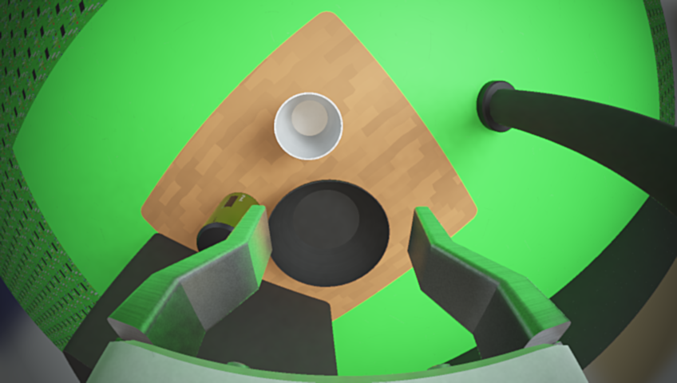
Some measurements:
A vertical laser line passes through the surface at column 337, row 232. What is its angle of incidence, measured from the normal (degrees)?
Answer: 0 degrees
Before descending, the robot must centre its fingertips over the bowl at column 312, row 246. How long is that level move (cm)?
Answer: 14.3 cm
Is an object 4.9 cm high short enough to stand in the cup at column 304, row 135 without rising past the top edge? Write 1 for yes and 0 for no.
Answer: 1
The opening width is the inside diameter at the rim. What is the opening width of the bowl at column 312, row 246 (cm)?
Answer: 17.6 cm
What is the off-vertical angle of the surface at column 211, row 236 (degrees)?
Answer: 90 degrees
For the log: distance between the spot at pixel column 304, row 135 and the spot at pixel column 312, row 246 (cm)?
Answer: 18.7 cm
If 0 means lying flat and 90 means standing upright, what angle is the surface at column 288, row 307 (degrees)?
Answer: 90 degrees
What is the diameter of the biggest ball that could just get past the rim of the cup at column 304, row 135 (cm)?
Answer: 6.9 cm
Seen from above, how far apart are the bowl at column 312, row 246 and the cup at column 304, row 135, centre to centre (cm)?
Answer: 16.6 cm
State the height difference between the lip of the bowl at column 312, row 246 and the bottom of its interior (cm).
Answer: 5.9 cm
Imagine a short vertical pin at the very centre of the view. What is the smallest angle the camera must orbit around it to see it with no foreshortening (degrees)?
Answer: 68 degrees
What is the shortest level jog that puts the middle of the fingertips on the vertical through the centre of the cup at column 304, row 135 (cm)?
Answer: 2.6 cm
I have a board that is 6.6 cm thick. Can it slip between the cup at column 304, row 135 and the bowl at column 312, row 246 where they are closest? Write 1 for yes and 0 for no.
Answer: 0
